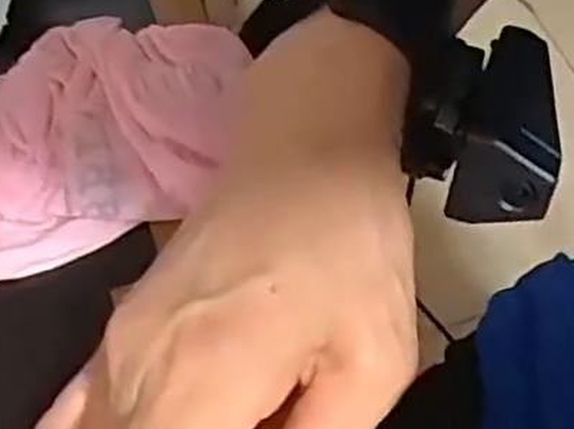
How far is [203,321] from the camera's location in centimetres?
19.8

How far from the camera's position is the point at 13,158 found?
1.017ft

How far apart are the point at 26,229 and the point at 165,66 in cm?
8.0

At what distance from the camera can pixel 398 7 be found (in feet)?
0.871

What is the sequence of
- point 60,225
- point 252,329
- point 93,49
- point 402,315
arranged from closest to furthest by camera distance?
point 252,329
point 402,315
point 60,225
point 93,49

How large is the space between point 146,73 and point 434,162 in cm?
11.7

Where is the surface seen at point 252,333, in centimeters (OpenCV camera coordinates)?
(-0.8, 2.6, 19.4)

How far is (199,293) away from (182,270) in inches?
0.43

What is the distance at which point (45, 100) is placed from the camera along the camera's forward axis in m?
0.319

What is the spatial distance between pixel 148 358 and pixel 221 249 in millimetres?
32

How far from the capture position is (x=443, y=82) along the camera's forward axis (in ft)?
0.870

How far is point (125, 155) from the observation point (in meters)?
0.307

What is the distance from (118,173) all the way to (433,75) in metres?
0.114

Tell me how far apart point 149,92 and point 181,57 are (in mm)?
26

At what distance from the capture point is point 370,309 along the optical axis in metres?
0.210

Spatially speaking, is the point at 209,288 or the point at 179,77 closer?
the point at 209,288

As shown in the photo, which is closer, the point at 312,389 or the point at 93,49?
the point at 312,389

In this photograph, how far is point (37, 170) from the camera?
0.310m

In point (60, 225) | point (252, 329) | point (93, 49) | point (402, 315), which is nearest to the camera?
point (252, 329)

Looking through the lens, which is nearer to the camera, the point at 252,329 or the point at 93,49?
the point at 252,329

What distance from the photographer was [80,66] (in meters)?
0.330

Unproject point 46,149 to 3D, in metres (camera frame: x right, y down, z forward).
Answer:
(-0.086, -0.023, 0.312)

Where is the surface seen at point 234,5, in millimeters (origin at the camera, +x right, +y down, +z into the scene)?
(-89, -351, 1451)
